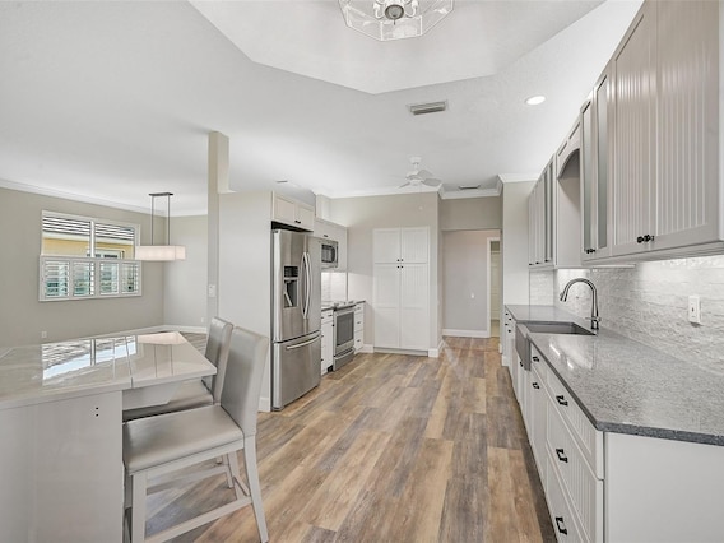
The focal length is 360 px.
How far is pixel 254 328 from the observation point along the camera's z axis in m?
3.56

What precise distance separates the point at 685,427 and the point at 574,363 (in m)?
0.70

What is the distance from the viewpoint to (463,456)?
2569 mm

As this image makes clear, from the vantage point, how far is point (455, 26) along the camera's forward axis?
6.51ft

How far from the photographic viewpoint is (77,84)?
278 cm

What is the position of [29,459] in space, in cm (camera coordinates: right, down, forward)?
(-121, 69, 131)

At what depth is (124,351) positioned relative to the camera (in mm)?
2030

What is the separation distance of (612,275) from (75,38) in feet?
12.7

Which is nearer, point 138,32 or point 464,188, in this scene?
point 138,32

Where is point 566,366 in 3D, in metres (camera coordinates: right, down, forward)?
(0.93, 0.43, 1.61)

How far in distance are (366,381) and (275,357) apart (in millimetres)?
1356

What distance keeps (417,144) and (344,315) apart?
256 cm

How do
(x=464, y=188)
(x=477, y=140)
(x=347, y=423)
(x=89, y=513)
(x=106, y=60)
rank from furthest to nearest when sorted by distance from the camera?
1. (x=464, y=188)
2. (x=477, y=140)
3. (x=347, y=423)
4. (x=106, y=60)
5. (x=89, y=513)

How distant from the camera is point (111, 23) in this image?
81.2 inches

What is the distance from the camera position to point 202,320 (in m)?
8.25

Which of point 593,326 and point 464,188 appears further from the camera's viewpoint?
point 464,188

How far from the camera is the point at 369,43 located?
6.98 ft

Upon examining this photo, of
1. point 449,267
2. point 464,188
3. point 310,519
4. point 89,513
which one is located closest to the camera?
point 89,513

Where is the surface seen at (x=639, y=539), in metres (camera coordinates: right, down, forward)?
(0.79, 0.76, 1.01)

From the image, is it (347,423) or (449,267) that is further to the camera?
(449,267)

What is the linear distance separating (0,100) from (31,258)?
13.3 ft

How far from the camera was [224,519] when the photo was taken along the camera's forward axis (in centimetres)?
190

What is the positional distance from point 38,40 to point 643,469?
365 cm
